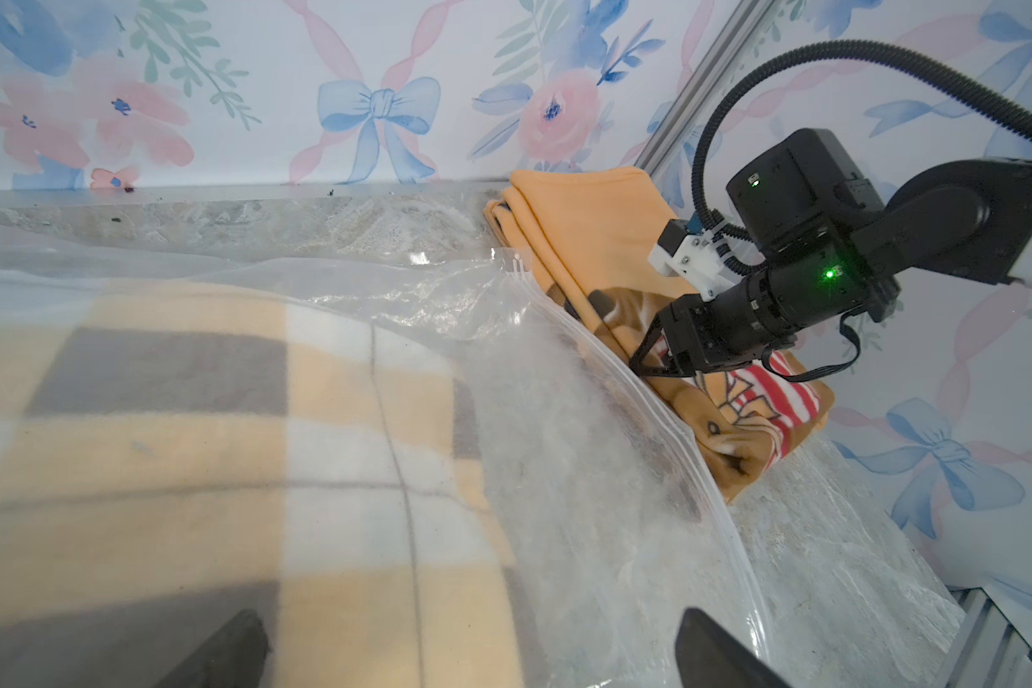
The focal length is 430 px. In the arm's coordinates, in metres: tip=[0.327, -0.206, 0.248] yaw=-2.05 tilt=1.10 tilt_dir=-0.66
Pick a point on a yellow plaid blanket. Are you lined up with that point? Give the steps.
Yellow plaid blanket: pixel (148, 432)
Where the gripper would land if lowered vertically: (398, 654)
Offset right in the image ≈ -0.111 m
Offset up in the image ≈ 0.072 m
Image right, in the arm's axes = (cos(yaw), sin(yaw)) = (cos(-2.05), sin(-2.05)) = (-0.461, -0.887)
Image up, in the arm's axes = (-sin(yaw), cos(yaw)) = (0.887, -0.461)
Move = offset right × image right + offset up × image up = -0.111 × (-0.461, -0.887) + 0.072 × (0.887, -0.461) = (0.115, 0.065) m
New position = tip + move = (0.327, -0.206) + (0.115, 0.065) = (0.442, -0.141) m
Length of the move = √(0.115² + 0.065²) = 0.132 m
Lined up (within 0.02 m)? 0.132 ≥ 0.02, so no
